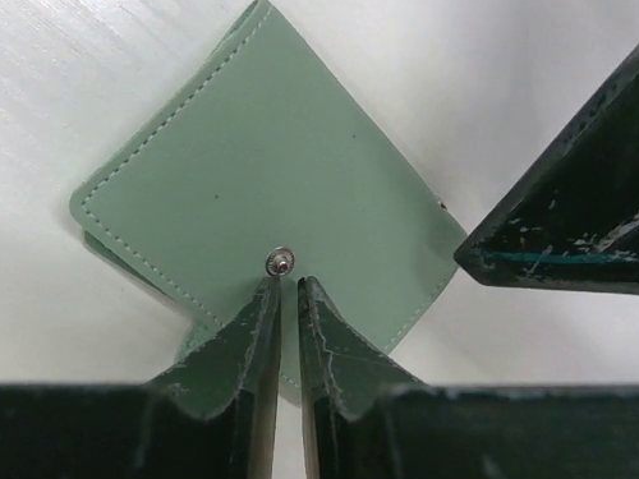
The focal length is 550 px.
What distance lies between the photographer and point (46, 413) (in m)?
0.033

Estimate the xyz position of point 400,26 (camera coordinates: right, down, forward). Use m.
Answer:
(0.025, -0.068, 0.174)

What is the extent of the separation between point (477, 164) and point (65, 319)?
14.9cm

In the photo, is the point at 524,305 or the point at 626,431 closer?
the point at 626,431

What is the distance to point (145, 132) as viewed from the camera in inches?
5.38

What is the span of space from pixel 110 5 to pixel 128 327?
8.2 centimetres

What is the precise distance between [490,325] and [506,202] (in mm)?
104

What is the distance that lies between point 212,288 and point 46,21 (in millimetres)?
77

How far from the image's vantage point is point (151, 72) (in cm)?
13.6

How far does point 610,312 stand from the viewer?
28.0 cm

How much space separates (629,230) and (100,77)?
5.00 inches

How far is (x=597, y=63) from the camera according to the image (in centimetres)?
23.2

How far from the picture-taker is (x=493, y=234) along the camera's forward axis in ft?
0.470

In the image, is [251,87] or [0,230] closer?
[0,230]

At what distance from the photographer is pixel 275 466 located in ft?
0.611

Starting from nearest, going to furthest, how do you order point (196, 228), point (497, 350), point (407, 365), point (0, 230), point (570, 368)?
point (0, 230) < point (196, 228) < point (407, 365) < point (497, 350) < point (570, 368)

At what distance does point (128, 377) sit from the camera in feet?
0.495

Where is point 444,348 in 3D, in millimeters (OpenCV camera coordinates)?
(48, 42, 219)

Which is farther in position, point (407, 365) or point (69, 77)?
point (407, 365)

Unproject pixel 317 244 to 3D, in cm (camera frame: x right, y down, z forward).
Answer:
(-0.1, 0.1, 16.6)

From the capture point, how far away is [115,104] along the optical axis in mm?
133

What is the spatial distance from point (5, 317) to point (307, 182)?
86mm

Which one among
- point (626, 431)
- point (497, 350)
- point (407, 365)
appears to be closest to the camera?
point (626, 431)
